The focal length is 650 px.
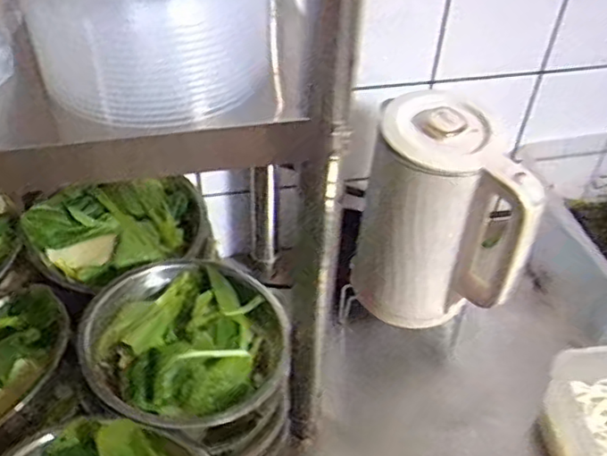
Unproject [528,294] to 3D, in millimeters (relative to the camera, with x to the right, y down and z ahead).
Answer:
(309, 91, 891)

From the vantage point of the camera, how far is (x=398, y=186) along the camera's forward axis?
2.139 feet

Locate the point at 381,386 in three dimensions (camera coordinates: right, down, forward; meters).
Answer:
(0.096, 0.195, 0.800)

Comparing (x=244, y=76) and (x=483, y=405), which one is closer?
(x=244, y=76)

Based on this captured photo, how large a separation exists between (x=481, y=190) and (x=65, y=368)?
0.441 meters

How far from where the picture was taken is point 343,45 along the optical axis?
416 mm

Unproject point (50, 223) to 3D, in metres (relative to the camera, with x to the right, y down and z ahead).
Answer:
(-0.276, -0.004, 0.709)

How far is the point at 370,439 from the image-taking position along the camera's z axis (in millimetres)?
753

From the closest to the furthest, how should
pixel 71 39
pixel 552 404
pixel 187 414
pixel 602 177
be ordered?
pixel 71 39, pixel 187 414, pixel 552 404, pixel 602 177

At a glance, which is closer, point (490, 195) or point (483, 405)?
point (490, 195)

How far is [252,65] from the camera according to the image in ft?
1.551

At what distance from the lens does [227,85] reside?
45.4 centimetres

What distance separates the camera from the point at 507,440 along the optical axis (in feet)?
2.446

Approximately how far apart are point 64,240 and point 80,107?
0.307 m

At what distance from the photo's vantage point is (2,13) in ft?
1.598

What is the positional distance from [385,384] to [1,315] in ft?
1.455

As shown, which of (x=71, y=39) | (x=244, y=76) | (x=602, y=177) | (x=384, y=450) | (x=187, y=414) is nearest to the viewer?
(x=71, y=39)

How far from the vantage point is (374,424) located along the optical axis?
76.7 centimetres

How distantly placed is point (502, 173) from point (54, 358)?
1.491 feet

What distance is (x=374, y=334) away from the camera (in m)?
0.846

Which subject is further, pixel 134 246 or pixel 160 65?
pixel 134 246

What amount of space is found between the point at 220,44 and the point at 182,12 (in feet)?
0.124

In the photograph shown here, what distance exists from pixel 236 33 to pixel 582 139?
63.6cm
